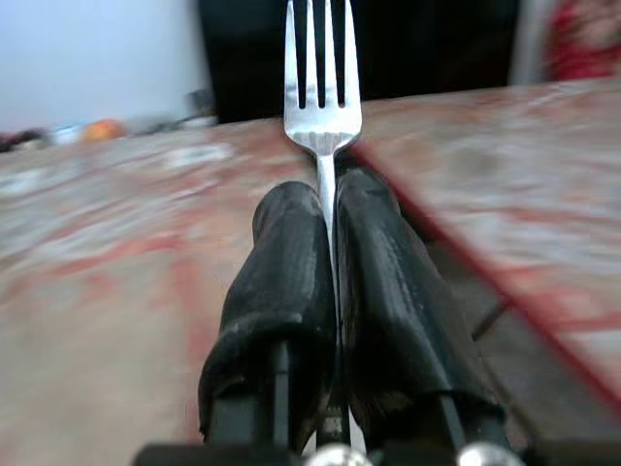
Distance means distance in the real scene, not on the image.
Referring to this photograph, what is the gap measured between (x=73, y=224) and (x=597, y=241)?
0.53 meters

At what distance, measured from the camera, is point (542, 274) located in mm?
279

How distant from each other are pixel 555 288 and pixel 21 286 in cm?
43.2

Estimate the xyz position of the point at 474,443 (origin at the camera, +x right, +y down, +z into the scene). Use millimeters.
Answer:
(27, 35, 63)

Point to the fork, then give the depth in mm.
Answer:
(324, 120), 113 mm

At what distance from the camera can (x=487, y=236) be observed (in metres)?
0.33

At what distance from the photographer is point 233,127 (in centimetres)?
84.3

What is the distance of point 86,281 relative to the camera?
0.34 m

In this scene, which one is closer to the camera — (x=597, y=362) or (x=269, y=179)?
(x=597, y=362)

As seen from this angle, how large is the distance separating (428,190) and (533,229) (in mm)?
117

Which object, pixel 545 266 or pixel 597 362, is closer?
pixel 597 362

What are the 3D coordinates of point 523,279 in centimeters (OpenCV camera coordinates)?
(15.4, 3.4, 27.6)

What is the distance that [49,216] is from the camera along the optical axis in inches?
18.98

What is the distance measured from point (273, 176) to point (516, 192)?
300 millimetres

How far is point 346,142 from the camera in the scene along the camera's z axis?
10.9cm

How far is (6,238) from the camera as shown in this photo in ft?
1.43

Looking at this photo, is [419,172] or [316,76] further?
[419,172]

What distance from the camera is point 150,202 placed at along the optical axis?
490 millimetres
